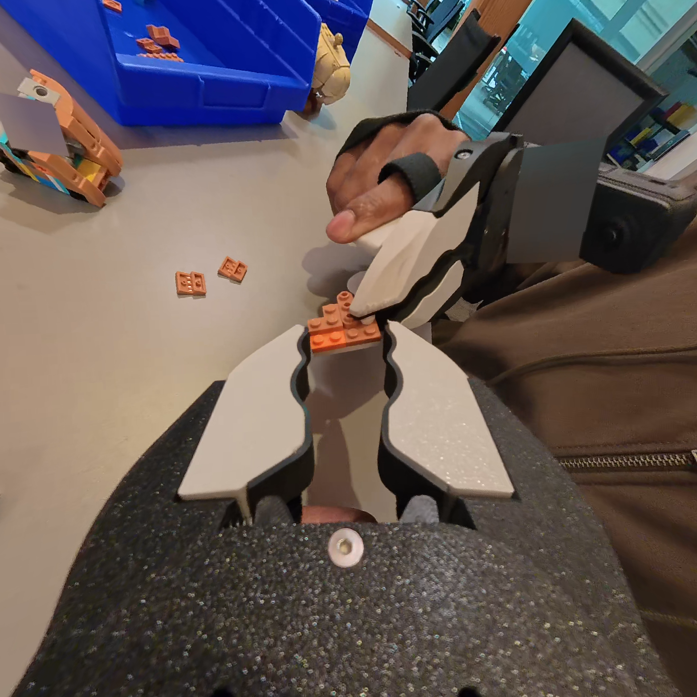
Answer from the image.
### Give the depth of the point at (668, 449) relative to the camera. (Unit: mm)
Looks like 172 millimeters.

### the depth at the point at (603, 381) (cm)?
Somewhere near 20.6 centimeters.

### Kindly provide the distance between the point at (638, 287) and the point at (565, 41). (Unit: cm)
Close to 74.0 centimeters.

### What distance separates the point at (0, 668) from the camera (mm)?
I'd say 97 millimeters.

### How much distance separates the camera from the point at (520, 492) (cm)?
Close to 6.2 centimeters.

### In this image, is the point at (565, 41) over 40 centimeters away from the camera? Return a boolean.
True

